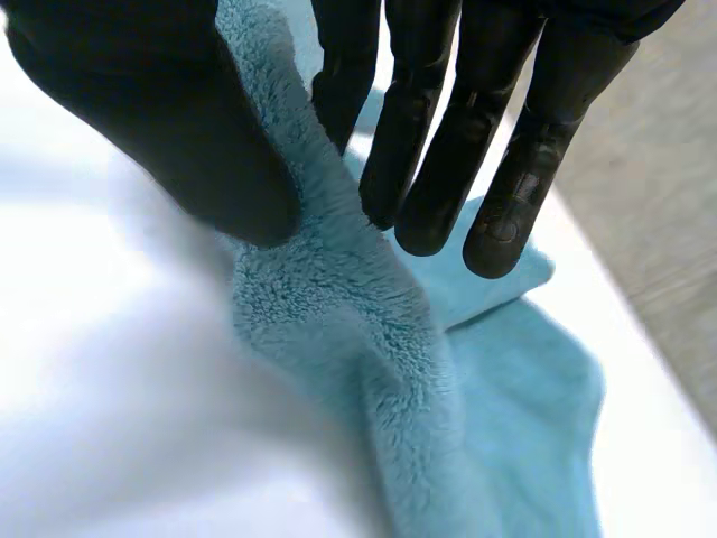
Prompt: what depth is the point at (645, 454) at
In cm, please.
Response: 47.9 cm

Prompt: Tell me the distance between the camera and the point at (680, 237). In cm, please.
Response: 61.9 cm

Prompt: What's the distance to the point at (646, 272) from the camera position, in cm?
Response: 64.6 cm

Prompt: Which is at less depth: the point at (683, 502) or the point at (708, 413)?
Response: the point at (683, 502)

